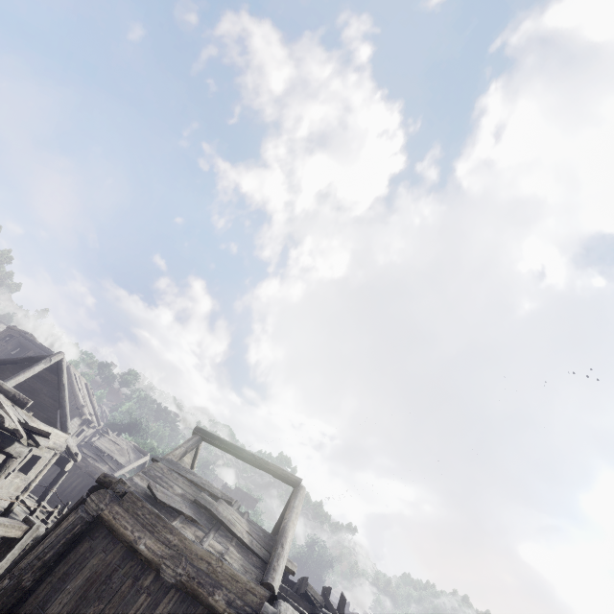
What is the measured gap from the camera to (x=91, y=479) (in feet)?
85.1

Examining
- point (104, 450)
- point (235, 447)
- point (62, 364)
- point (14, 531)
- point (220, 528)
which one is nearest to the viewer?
point (14, 531)

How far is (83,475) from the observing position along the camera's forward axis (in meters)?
26.0

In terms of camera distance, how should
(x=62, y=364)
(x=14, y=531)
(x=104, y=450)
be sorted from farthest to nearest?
1. (x=104, y=450)
2. (x=62, y=364)
3. (x=14, y=531)

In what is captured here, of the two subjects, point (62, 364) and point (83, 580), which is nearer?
point (83, 580)

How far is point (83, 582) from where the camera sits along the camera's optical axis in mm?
6816

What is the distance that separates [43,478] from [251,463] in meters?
24.5

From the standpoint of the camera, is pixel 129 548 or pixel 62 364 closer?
pixel 129 548

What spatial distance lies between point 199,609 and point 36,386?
17.3 m

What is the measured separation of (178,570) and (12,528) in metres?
3.53

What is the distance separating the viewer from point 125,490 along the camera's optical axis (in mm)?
8094

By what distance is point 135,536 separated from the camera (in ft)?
24.1

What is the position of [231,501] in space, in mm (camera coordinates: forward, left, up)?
(9766, 2396, -6180)

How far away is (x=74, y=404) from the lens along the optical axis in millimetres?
31344

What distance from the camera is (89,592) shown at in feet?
22.1

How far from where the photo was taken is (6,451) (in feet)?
36.1

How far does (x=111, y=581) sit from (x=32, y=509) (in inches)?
473

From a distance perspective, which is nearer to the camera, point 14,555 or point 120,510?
point 14,555

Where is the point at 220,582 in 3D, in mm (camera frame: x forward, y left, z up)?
(7152, 2023, -6426)

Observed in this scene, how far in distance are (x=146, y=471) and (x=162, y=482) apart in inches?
23.4

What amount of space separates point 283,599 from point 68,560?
5.81m

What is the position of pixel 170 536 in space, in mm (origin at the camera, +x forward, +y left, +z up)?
(7531, 3354, -5637)

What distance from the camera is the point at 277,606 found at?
22.6 feet
